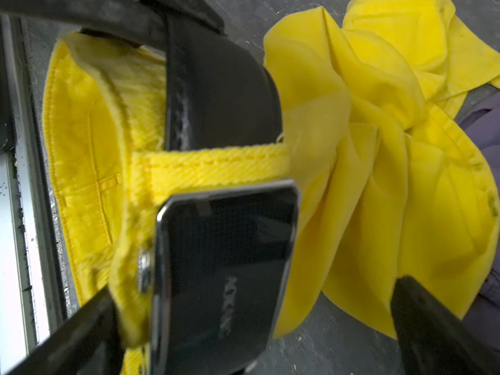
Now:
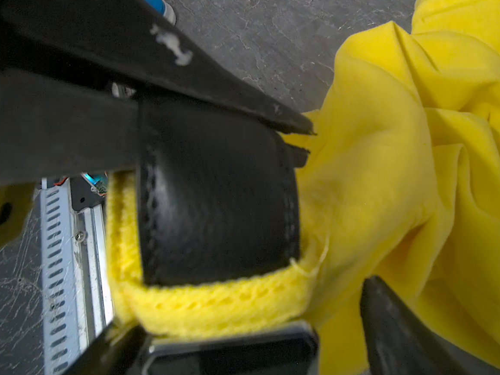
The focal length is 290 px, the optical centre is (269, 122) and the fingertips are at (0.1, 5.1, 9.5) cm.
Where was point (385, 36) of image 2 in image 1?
[314, 20]
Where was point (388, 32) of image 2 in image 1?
[317, 16]
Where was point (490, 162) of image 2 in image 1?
[395, 152]
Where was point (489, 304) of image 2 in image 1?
[379, 270]
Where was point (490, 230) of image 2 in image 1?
[387, 206]
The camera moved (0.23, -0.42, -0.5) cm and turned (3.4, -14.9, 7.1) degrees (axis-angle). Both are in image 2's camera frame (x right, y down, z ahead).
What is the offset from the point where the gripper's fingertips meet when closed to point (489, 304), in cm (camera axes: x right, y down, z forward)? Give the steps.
Same point in image 1: (379, 270)
Lens distortion: small, but non-square pixels can throw off triangulation
Depth: about 21.5 cm
Right of the camera: about 16.4 cm
Down from the camera: about 12.6 cm
From the fingertips = (right, down, depth) - fingertips = (16.4, 12.6, 21.5) - (0.1, 5.1, 9.5) = (16.3, 7.5, 12.0) cm
If I closed now, would that point be between the fingertips? no
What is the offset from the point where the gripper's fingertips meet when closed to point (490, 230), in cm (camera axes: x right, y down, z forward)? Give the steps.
Same point in image 1: (387, 206)
Lens distortion: small, but non-square pixels can throw off triangulation
Depth: about 21.5 cm
Right of the camera: about 16.5 cm
Down from the camera: about 7.5 cm
From the fingertips = (right, down, depth) - fingertips = (16.5, 7.5, 21.5) - (0.1, 5.1, 9.5) = (16.4, 2.4, 12.0) cm
If I closed now, would that point be between the fingertips? no
